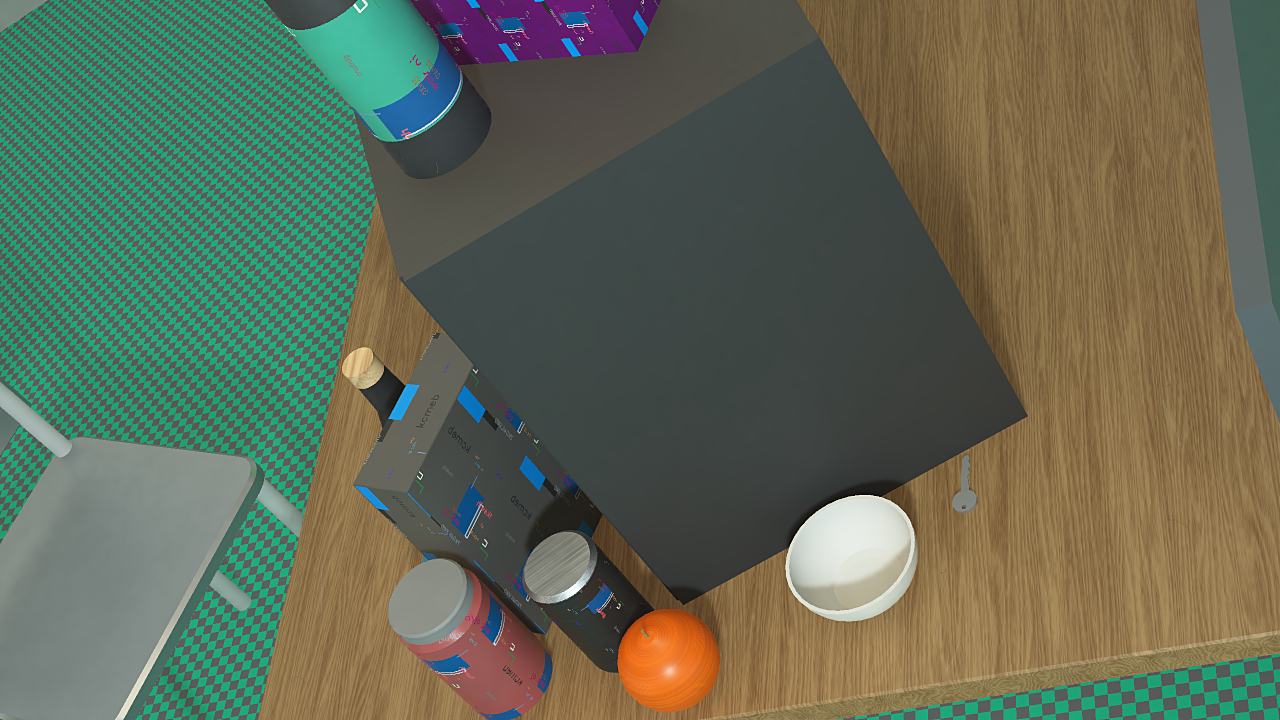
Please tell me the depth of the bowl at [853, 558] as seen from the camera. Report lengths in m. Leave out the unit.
1.56
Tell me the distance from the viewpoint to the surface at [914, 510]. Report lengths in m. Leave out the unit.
1.57
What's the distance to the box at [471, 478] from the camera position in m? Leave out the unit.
1.57
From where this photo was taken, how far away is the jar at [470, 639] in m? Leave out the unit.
1.55
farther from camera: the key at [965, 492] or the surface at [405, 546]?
surface at [405, 546]
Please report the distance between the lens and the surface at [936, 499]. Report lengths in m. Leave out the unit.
1.57
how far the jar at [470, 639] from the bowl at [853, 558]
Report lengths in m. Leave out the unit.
0.31
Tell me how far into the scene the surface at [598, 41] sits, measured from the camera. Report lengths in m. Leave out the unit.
1.36
